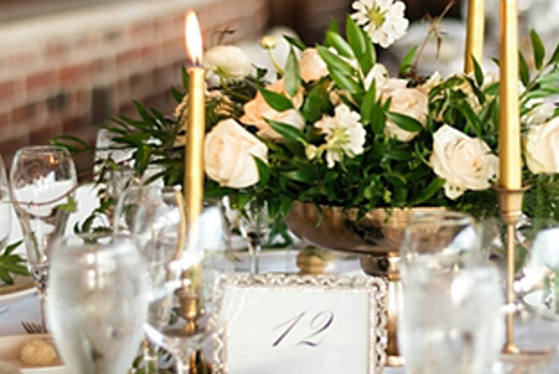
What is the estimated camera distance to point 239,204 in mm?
1678

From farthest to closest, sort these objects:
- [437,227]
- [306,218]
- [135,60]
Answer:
1. [135,60]
2. [306,218]
3. [437,227]

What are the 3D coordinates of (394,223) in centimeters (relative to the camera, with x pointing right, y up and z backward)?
(13, -4, -162)

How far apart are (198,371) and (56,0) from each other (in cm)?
288

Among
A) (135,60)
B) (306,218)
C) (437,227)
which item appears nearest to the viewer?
(437,227)

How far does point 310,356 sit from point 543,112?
0.38 m

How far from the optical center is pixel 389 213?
5.30ft

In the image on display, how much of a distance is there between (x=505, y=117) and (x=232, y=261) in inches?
13.1

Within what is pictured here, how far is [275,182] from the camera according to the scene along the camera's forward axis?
1654 mm

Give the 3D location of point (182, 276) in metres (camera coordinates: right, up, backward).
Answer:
(-0.09, -0.09, -1.44)

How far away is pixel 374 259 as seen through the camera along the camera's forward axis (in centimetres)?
175

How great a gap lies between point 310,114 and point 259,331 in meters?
0.25

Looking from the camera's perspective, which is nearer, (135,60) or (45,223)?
(45,223)

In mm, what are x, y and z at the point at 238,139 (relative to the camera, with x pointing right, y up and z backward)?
(-43, 51, -1580)

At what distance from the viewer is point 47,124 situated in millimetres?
4253

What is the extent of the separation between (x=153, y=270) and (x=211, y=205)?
4.1 inches

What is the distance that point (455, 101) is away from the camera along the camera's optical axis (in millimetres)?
1618

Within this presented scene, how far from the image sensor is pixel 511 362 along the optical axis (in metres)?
1.33

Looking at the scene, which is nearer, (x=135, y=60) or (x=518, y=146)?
(x=518, y=146)

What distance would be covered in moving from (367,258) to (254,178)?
0.80 ft

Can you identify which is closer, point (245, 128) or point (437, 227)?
point (437, 227)

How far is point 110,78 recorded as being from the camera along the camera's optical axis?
465 cm

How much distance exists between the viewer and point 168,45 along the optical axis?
513 centimetres
